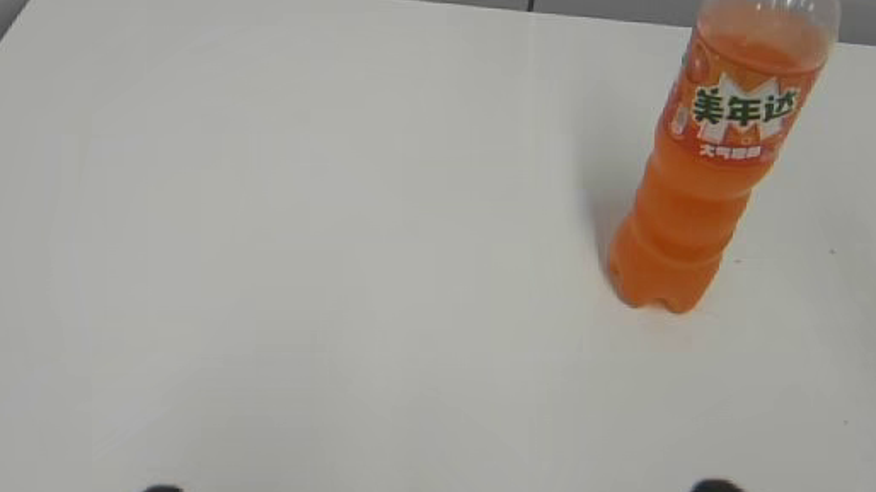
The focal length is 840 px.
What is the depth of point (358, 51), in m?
0.64
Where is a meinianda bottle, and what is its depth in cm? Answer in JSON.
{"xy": [726, 140], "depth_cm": 40.0}
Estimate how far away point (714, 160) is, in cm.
41.0
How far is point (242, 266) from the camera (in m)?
0.47
